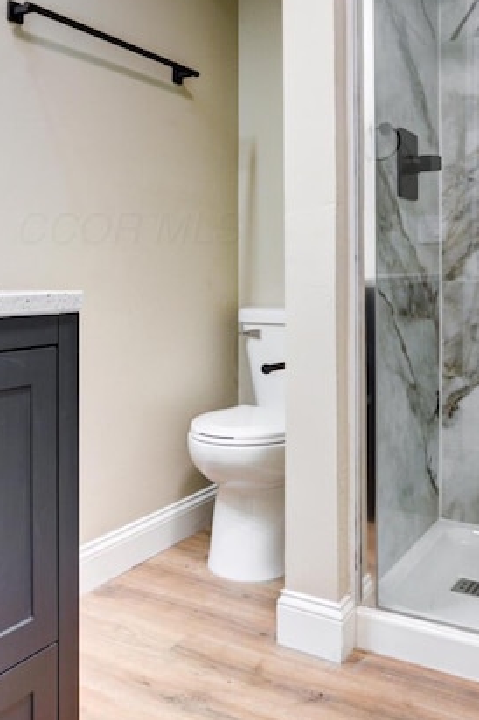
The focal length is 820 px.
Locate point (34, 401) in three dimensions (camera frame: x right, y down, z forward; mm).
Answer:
(-334, 64, 1327)

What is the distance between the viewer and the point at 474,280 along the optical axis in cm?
286

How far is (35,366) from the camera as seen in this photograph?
52.1 inches

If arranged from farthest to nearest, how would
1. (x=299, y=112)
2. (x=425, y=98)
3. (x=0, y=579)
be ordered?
(x=425, y=98) > (x=299, y=112) > (x=0, y=579)

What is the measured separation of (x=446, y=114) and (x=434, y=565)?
1374mm

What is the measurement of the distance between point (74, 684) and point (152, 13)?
1.97m

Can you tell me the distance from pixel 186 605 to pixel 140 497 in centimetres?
41

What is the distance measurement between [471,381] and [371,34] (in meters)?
1.31

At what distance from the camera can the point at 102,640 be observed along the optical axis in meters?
2.17

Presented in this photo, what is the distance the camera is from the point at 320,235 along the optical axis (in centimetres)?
205

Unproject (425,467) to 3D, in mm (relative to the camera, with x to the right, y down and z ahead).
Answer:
(568, 316, 2767)

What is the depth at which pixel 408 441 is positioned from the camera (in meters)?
2.57

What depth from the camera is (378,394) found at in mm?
2211

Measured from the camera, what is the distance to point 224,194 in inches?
120

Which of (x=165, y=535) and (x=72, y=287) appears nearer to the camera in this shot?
(x=72, y=287)

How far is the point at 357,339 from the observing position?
214cm

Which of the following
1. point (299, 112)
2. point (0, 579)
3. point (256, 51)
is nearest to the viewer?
point (0, 579)

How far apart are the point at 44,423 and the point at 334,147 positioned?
106 cm

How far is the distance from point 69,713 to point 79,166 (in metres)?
1.41

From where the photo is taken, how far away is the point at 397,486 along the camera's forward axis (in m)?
2.48

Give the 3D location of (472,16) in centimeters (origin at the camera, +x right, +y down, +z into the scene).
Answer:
(76, -113, 268)

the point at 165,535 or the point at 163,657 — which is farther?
the point at 165,535
